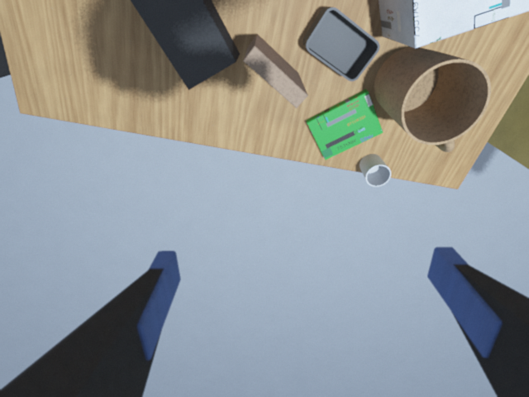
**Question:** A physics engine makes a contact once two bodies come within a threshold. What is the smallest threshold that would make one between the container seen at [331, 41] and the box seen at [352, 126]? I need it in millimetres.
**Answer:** 26 mm

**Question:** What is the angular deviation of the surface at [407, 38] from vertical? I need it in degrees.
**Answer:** 0°

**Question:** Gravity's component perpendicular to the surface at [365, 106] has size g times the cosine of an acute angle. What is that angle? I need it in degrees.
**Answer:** 0°

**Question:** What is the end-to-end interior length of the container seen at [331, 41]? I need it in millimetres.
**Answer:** 67 mm

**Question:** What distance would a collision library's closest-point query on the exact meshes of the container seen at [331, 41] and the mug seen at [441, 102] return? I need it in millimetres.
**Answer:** 24 mm

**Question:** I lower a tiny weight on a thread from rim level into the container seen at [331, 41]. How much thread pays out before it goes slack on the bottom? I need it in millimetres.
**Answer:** 31 mm

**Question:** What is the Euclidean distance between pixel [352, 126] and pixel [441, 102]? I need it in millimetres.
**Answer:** 104 mm

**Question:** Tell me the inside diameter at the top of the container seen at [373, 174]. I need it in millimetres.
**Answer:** 30 mm

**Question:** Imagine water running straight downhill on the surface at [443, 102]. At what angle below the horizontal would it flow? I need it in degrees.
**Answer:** 88°

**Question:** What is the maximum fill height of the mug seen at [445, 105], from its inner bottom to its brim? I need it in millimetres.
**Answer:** 96 mm

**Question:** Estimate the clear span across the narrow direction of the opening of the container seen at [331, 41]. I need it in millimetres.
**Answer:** 43 mm

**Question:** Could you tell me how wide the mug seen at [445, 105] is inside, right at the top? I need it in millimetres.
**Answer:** 77 mm

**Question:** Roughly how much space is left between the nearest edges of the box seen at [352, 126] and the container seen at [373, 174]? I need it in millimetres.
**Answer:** 26 mm

